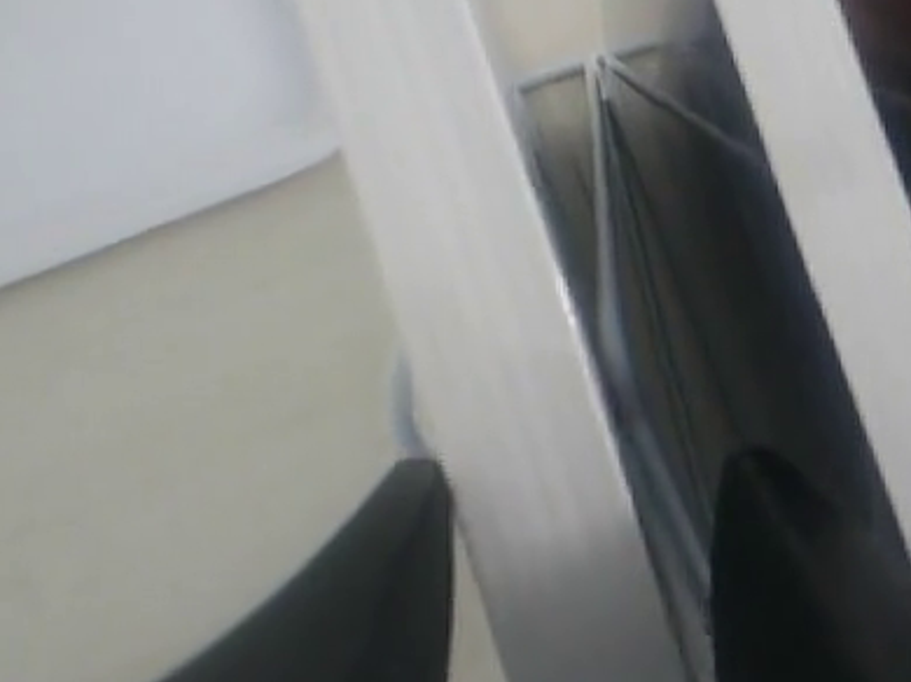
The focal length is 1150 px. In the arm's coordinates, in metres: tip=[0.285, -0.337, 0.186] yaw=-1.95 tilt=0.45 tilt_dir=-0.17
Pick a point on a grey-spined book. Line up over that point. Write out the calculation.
Grey-spined book: pixel (496, 360)
Where the gripper would land: (600, 590)
Gap right in the picture: about -0.011 m
Gap up in the picture: about 0.024 m
Picture right, in the arm's axes = (cos(yaw), sin(yaw)) = (cos(-1.95), sin(-1.95)) = (-0.370, -0.929)
Picture up, in the arm's axes = (-sin(yaw), cos(yaw)) = (0.929, -0.370)
Move = gap right * picture right + gap up * picture up = -0.011 * (-0.370, -0.929) + 0.024 * (0.929, -0.370) = (0.026, 0.001) m
Target = tip + move = (0.285, -0.337) + (0.026, 0.001) = (0.311, -0.336) m
Distance to move = sqrt(0.026^2 + 0.001^2) = 0.026 m
Lined up before the move (within 0.02 m)? 0.026 >= 0.02, so no
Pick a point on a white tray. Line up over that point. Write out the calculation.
White tray: pixel (52, 8)
Where the gripper would land: (600, 590)
Gap right in the picture: about -0.187 m
Gap up in the picture: about 0.135 m
Picture right, in the arm's axes = (cos(yaw), sin(yaw)) = (cos(-1.95), sin(-1.95)) = (-0.370, -0.929)
Picture up, in the arm's axes = (-sin(yaw), cos(yaw)) = (0.929, -0.370)
Move = gap right * picture right + gap up * picture up = -0.187 * (-0.370, -0.929) + 0.135 * (0.929, -0.370) = (0.195, 0.124) m
Target = tip + move = (0.285, -0.337) + (0.195, 0.124) = (0.480, -0.213) m
Distance to move = sqrt(0.195^2 + 0.124^2) = 0.231 m
Lined up before the move (within 0.02 m)? 0.231 >= 0.02, so no
